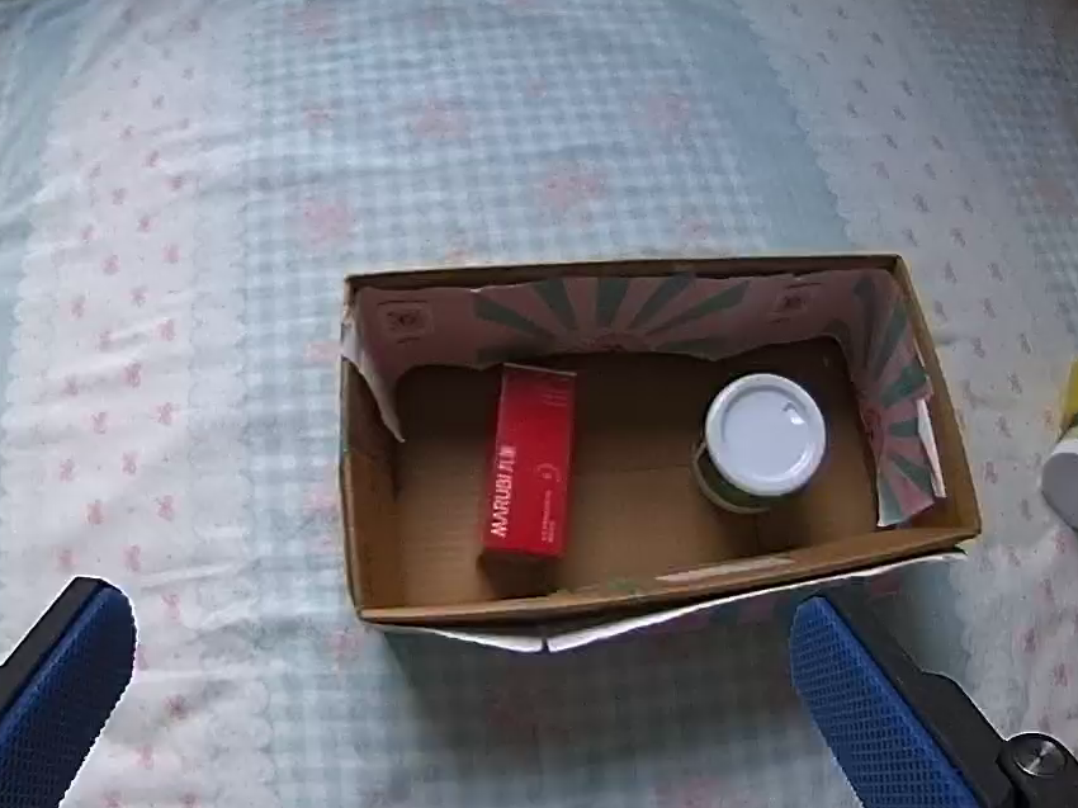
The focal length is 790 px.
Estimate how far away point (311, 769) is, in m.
0.39
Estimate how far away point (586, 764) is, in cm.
38.6
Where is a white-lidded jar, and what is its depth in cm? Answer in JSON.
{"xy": [764, 436], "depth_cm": 40.7}
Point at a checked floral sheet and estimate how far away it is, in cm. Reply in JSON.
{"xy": [337, 124], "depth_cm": 56.3}
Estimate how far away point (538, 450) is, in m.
0.42
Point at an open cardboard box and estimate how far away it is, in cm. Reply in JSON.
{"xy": [376, 529], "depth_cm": 38.2}
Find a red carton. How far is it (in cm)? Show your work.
Pixel: (530, 478)
Opposite edges: (522, 557), (540, 367)
Span in pixels = √((540 − 522)² + (557 − 367)²) = 191 px
Physical span ≈ 10.6 cm
Depth = focal length × physical span / span in pixels = 790 × 10.6 / 191 = 43.8 cm
